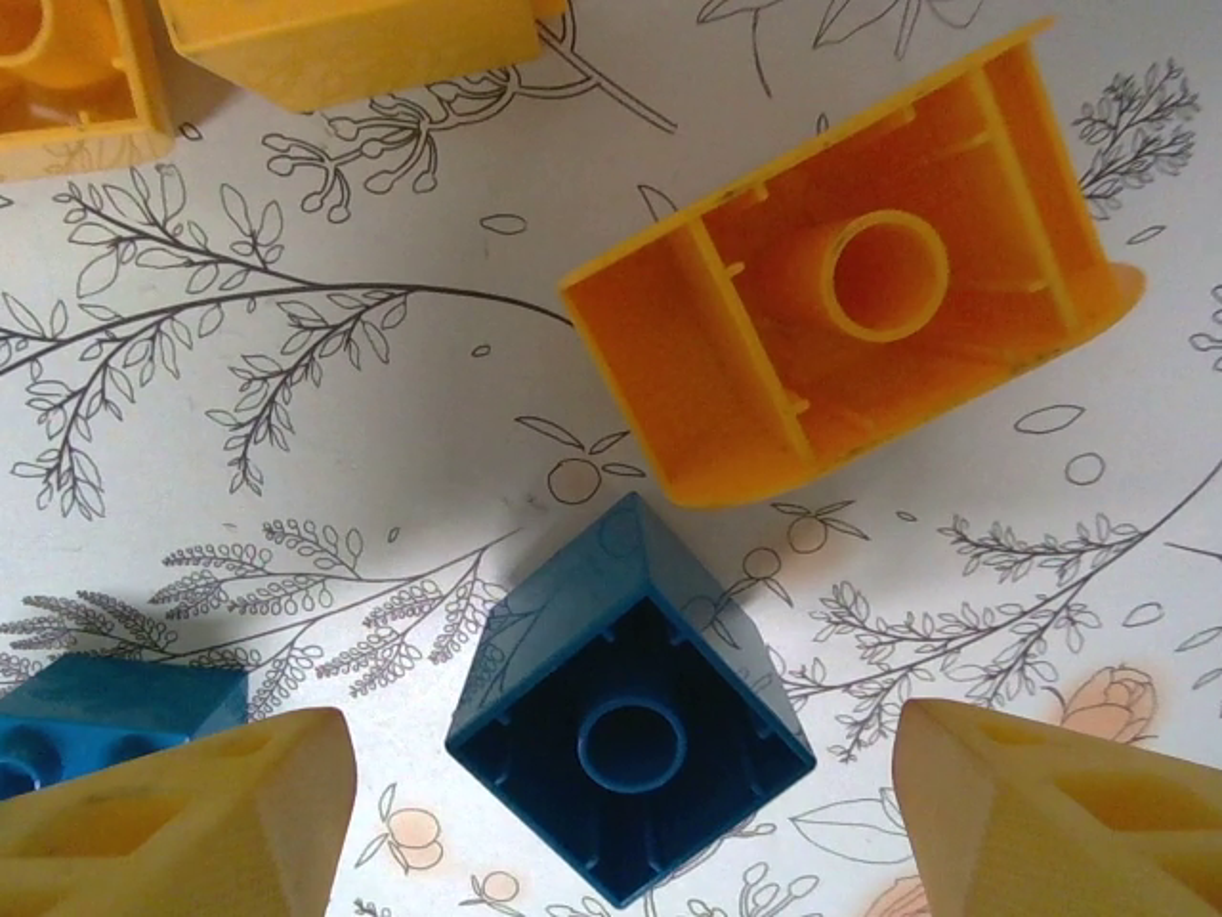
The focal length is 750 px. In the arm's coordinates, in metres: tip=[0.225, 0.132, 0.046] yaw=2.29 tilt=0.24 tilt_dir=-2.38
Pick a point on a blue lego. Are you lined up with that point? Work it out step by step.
Blue lego: pixel (600, 746)
Where the gripper would land: (626, 742)
Offset right in the picture ≈ -0.003 m
Offset up in the picture ≈ -0.001 m
Picture right, in the arm's axes = (cos(yaw), sin(yaw)) = (cos(2.29), sin(2.29)) = (-0.659, 0.752)
Picture up, in the arm's axes = (-sin(yaw), cos(yaw)) = (-0.752, -0.659)
Move = offset right × picture right + offset up × picture up = -0.003 × (-0.659, 0.752) + (-0.001) × (-0.752, -0.659) = (0.003, -0.002) m
New position = tip + move = (0.225, 0.132) + (0.003, -0.002) = (0.228, 0.130) m
Distance to move = √(0.003² + (-0.002)²) = 0.004 m
Lined up (within 0.02 m)? 0.004 < 0.02, so yes
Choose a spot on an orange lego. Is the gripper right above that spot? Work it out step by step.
Orange lego: pixel (905, 262)
Where the gripper would land: (626, 742)
Offset right in the picture ≈ 0.031 m
Offset up in the picture ≈ 0.058 m
Picture right, in the arm's axes = (cos(yaw), sin(yaw)) = (cos(2.29), sin(2.29)) = (-0.659, 0.752)
Picture up, in the arm's axes = (-sin(yaw), cos(yaw)) = (-0.752, -0.659)
Move = offset right × picture right + offset up × picture up = 0.031 × (-0.659, 0.752) + 0.058 × (-0.752, -0.659) = (-0.064, -0.015) m
New position = tip + move = (0.225, 0.132) + (-0.064, -0.015) = (0.161, 0.117) m
Distance to move = √((-0.064)² + (-0.015)²) = 0.066 m
Lined up (within 0.02 m)? 0.066 ≥ 0.02, so no
